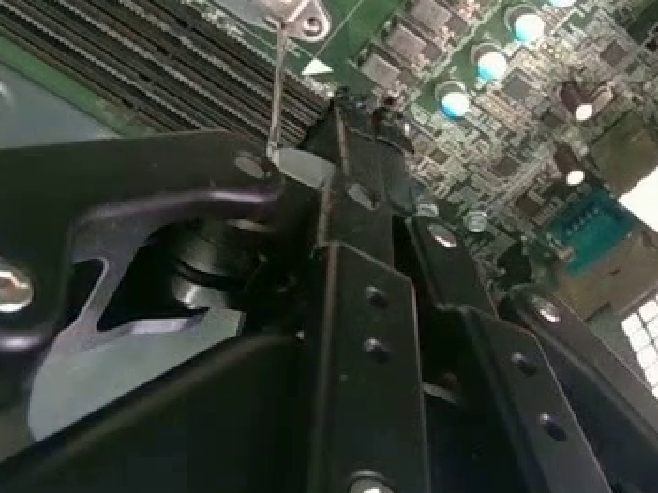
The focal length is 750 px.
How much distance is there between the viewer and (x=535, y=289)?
124mm

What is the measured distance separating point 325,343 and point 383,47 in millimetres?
140

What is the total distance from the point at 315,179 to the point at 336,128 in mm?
22

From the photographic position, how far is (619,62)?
0.209m

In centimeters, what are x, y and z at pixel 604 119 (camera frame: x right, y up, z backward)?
(8.1, 3.8, -22.0)

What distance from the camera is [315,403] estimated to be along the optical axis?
73 millimetres

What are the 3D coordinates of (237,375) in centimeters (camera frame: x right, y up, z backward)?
(-1.0, -1.4, -8.1)

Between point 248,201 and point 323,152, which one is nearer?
point 248,201

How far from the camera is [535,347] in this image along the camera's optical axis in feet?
0.331

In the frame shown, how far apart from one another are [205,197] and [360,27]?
0.118 metres

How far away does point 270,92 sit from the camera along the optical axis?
0.213 m

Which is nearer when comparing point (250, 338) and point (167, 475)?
point (167, 475)

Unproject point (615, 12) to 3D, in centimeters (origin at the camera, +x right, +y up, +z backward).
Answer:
(7.8, 6.4, -19.9)

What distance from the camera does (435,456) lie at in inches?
3.28

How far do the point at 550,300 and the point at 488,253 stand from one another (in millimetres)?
130

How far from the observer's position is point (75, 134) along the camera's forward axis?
21.2cm

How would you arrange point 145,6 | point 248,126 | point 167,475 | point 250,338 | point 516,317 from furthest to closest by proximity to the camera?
point 248,126 > point 145,6 > point 516,317 > point 250,338 > point 167,475

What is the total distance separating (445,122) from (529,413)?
0.480 feet

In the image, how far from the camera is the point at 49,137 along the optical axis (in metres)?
0.206

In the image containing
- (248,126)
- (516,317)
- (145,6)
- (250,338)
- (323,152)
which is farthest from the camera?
(248,126)

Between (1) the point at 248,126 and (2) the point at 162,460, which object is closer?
(2) the point at 162,460

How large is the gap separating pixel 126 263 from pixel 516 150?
0.518 ft

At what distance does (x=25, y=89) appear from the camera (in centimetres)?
20.8
